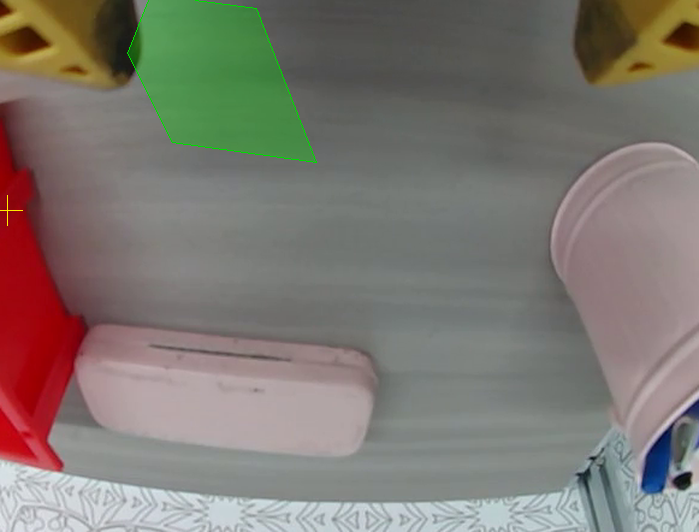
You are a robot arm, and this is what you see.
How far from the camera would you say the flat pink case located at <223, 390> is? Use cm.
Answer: 23.9 centimeters
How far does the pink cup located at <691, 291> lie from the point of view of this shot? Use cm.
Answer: 12.8 centimeters
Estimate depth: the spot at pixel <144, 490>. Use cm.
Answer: 39.9 centimeters
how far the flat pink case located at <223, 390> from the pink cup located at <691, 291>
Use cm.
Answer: 20.9 centimeters
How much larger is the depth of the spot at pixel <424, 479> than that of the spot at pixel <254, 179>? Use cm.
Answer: 15.9 centimeters
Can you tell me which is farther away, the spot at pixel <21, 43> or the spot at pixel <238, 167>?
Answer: the spot at pixel <238, 167>
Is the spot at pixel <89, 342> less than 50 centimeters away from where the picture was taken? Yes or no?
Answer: yes
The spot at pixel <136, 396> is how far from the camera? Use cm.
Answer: 24.4 centimeters
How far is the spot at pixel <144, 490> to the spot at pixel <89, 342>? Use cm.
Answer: 23.7 centimeters
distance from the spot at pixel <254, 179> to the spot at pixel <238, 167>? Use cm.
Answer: 0.8 centimeters
